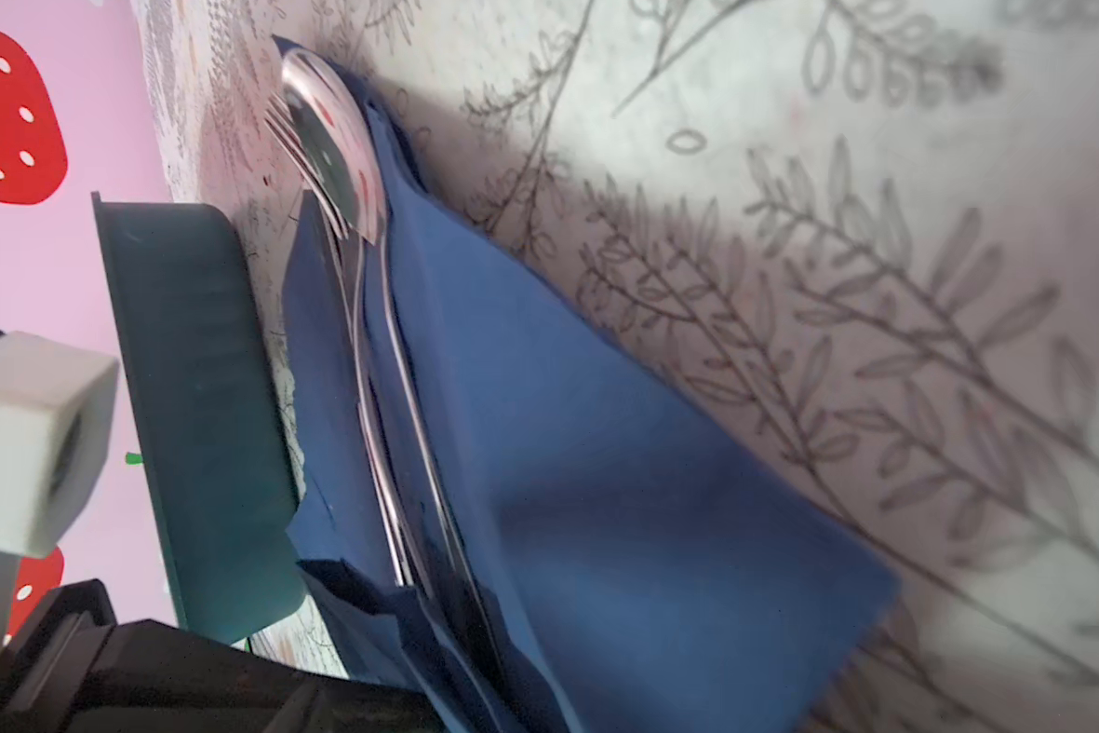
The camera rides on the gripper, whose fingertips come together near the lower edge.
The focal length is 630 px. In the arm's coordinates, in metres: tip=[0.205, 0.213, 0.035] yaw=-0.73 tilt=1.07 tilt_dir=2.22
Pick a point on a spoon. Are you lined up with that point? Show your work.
Spoon: at (328, 156)
Spot straight below the gripper: (618, 657)
Error right in the picture ≈ -0.096 m
Error up in the picture ≈ 0.077 m
Picture right, in the arm's axes = (cos(yaw), sin(yaw)) = (cos(-0.73), sin(-0.73)) = (0.745, -0.667)
Picture up, in the arm's axes = (-sin(yaw), cos(yaw)) = (0.667, 0.745)
Move = error right × picture right + error up × picture up = -0.096 × (0.745, -0.667) + 0.077 × (0.667, 0.745) = (-0.020, 0.121) m
Goal = tip + move = (0.205, 0.213) + (-0.020, 0.121) = (0.185, 0.334) m
Distance to move = √((-0.020)² + 0.121²) = 0.123 m
Lined up (within 0.02 m)? 0.123 ≥ 0.02, so no
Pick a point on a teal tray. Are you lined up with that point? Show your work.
Teal tray: at (196, 420)
Spot straight below the gripper: (618, 657)
Error right in the picture ≈ -0.252 m
Error up in the picture ≈ -0.038 m (as if seen from straight overhead; perspective puts the point's pixel above the landing spot)
Picture right, in the arm's axes = (cos(yaw), sin(yaw)) = (cos(-0.73), sin(-0.73)) = (0.745, -0.667)
Picture up, in the arm's axes = (-sin(yaw), cos(yaw)) = (0.667, 0.745)
Move = error right × picture right + error up × picture up = -0.252 × (0.745, -0.667) + (-0.038) × (0.667, 0.745) = (-0.213, 0.140) m
Goal = tip + move = (0.205, 0.213) + (-0.213, 0.140) = (-0.008, 0.353) m
Distance to move = √((-0.213)² + 0.140²) = 0.255 m
Lined up (within 0.02 m)? 0.255 ≥ 0.02, so no
